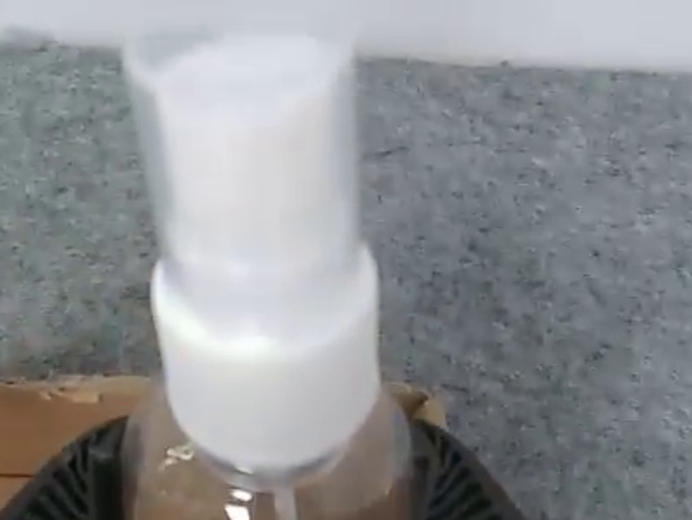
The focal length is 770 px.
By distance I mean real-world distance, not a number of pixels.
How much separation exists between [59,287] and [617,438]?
0.704 ft

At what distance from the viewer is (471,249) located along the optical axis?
1.063 feet

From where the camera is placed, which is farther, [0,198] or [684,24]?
[684,24]

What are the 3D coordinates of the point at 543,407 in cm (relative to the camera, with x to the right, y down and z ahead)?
(7.1, 5.4, 28.5)

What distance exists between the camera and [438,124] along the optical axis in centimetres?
35.4

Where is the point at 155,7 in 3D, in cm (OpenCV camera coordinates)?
(-8.7, -11.5, 35.2)

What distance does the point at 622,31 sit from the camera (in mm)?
390

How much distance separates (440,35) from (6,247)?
0.223m

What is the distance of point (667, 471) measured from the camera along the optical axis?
0.274 m

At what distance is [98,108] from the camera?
1.135 feet

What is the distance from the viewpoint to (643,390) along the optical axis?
29.3 centimetres

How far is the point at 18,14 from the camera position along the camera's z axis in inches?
13.62

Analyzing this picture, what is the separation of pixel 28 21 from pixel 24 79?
0.026 metres

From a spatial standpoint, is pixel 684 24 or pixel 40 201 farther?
pixel 684 24

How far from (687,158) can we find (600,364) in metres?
0.115

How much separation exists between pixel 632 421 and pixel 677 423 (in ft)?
0.051

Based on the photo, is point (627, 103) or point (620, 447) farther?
point (627, 103)

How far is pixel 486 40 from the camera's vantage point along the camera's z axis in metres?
0.390

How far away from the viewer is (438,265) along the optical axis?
31.8cm

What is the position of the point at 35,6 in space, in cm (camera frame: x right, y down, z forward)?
(-13.9, -11.4, 34.4)

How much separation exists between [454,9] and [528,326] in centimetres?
16.0
